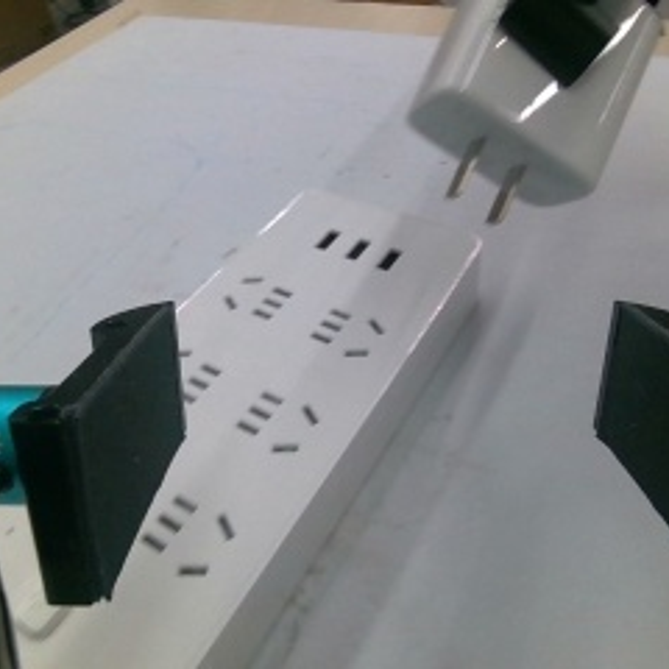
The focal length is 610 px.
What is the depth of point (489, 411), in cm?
21.8
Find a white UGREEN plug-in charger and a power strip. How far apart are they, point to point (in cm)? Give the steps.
White UGREEN plug-in charger: pixel (539, 62), depth ~ 14.3 cm
Power strip: pixel (319, 327), depth ~ 21.2 cm
Offset in the image plane ~ 8.3 cm
Depth offset = 21.2 - 14.3 = 6.9 cm
Total distance = sqrt(offset in the image plane**2 + depth offset**2) = sqrt(8.3**2 + 6.9**2) = 10.8 cm
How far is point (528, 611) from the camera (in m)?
0.166
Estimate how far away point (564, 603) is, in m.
0.167
